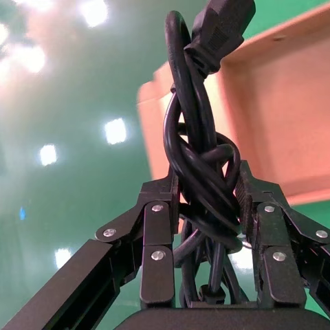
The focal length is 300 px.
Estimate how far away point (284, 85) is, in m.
0.414
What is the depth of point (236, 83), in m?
0.447
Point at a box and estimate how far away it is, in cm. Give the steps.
Pixel: (305, 109)
Endpoints: (273, 27), (317, 200)
Span in pixels = √((317 - 273)² + (200 - 27)²) = 179 px
Actual span ≈ 23.3 cm
Depth = focal length × actual span / span in pixels = 300 × 23.3 / 179 = 39.1 cm
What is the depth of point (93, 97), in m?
0.637
